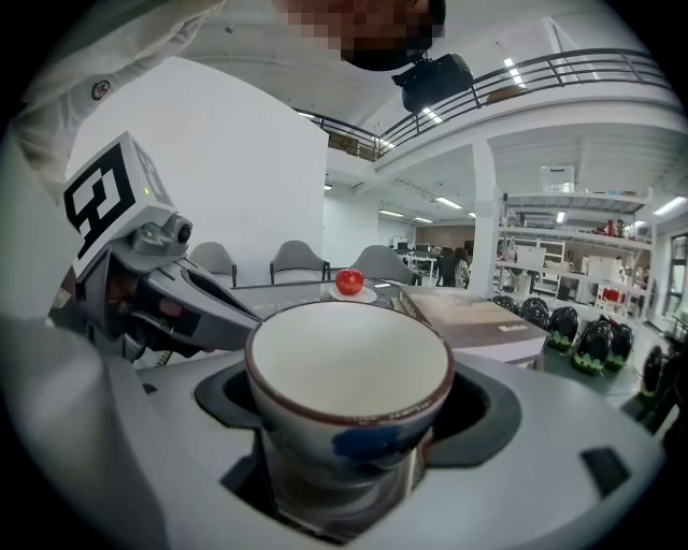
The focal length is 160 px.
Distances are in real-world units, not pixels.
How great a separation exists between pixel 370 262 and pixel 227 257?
112.6cm

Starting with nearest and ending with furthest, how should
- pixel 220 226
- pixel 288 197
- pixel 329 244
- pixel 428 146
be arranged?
pixel 220 226, pixel 288 197, pixel 428 146, pixel 329 244

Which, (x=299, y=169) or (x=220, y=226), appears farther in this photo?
(x=299, y=169)

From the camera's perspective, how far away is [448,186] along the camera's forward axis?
13.514 ft

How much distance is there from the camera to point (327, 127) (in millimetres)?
3144

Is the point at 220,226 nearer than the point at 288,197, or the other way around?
the point at 220,226

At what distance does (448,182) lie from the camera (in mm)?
3846

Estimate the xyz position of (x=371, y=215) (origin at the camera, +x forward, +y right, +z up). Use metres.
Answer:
(5.158, 0.770, 1.830)

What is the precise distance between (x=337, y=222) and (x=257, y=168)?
360.8 cm

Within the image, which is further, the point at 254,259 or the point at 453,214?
the point at 453,214

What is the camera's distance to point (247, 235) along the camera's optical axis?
3.986 feet

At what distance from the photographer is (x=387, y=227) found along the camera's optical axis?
574.1 cm

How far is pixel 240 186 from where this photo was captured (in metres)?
1.09

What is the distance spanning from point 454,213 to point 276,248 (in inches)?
255.12

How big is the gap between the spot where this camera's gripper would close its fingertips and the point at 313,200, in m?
1.69

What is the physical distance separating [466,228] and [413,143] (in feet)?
14.02

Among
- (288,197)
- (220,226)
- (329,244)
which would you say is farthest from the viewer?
(329,244)

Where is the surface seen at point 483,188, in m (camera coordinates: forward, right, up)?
(1.537, 1.670, 1.020)

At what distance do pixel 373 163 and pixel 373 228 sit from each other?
2.20m

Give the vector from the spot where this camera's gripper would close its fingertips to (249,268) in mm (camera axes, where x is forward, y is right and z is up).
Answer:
(1162, -832, 78)

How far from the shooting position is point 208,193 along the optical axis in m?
0.94

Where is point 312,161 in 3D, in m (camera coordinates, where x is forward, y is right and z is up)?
(1.475, -0.369, 1.130)

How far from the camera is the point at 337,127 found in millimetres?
3199

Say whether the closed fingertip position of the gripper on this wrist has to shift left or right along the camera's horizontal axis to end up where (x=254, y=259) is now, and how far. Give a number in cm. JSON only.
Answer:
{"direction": "left", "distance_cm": 80.1}

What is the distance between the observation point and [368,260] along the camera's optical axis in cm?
123.2

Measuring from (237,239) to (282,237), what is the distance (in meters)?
0.40
